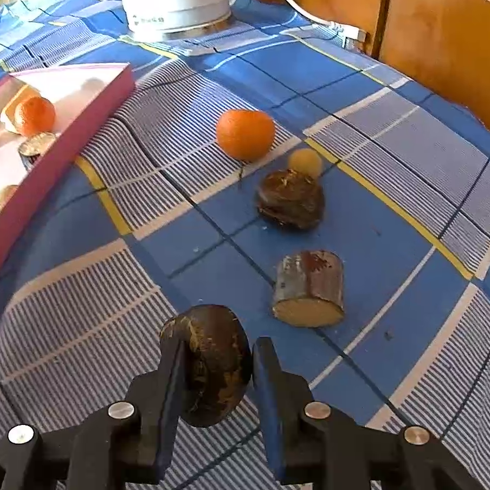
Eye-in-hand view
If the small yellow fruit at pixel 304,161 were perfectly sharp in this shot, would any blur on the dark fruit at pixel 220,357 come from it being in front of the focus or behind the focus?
in front of the focus
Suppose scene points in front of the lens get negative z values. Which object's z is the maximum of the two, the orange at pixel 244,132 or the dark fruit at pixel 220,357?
the dark fruit
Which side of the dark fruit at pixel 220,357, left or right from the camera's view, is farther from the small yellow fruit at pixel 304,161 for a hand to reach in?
left
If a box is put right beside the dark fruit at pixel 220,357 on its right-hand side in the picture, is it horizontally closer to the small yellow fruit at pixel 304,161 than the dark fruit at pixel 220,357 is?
yes
